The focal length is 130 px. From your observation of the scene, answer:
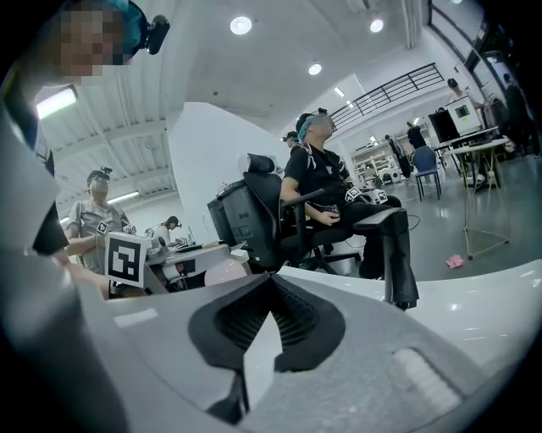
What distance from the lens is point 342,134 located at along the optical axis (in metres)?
4.149

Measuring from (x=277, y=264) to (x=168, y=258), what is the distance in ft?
3.534

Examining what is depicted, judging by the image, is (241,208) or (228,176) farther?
(228,176)

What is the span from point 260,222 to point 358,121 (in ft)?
17.267

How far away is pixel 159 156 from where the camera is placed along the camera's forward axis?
84.02 inches

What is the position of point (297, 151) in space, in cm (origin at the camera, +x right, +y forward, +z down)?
(17.1, 78.0, -39.7)

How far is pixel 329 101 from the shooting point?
4.145 m

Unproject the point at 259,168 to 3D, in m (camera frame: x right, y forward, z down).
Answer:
(-0.099, 1.033, -0.366)

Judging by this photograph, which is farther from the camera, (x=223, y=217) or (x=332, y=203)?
(x=223, y=217)

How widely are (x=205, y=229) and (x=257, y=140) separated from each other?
99.17 inches

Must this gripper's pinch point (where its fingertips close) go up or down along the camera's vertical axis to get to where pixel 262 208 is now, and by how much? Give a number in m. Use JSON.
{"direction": "up", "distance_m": 0.091}

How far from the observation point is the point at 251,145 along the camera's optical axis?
2.730 metres

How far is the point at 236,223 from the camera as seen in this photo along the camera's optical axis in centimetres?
127.3

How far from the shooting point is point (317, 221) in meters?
0.758

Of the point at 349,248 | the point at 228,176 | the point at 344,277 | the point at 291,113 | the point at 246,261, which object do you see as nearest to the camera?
the point at 344,277

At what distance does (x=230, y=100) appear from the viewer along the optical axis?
395.5 centimetres

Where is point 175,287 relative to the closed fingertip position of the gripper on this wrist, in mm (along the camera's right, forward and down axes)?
(-146, 52, 68)

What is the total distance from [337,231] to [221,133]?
2.825 m

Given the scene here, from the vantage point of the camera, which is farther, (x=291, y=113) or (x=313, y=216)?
(x=291, y=113)

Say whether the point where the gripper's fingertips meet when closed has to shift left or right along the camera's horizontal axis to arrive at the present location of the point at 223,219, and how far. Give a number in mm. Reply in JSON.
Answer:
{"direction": "left", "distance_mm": 603}

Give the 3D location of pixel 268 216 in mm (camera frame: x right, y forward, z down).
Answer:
(-24, 1199, 41)

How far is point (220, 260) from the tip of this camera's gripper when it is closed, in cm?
12.0

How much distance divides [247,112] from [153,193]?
5074 mm

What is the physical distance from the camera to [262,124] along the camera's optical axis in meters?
5.636

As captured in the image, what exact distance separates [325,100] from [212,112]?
484.9 centimetres

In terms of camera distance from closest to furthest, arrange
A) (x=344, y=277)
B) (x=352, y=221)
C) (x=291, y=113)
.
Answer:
(x=344, y=277) → (x=352, y=221) → (x=291, y=113)

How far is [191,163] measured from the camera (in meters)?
1.291
